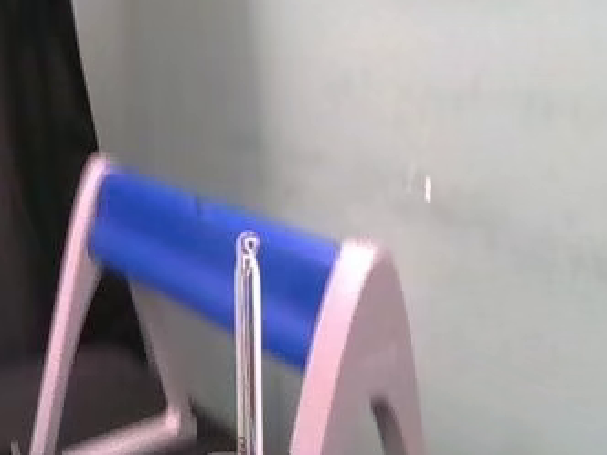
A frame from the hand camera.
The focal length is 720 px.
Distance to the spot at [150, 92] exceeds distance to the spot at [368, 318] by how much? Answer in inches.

33.1 in

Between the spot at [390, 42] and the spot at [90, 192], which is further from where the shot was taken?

the spot at [390, 42]

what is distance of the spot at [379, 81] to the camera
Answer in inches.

32.7 in

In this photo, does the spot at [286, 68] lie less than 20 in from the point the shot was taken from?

no

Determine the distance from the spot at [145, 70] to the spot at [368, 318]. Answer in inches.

37.2 in

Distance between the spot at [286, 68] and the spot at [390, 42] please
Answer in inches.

7.0 in

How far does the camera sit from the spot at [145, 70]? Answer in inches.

47.3 in

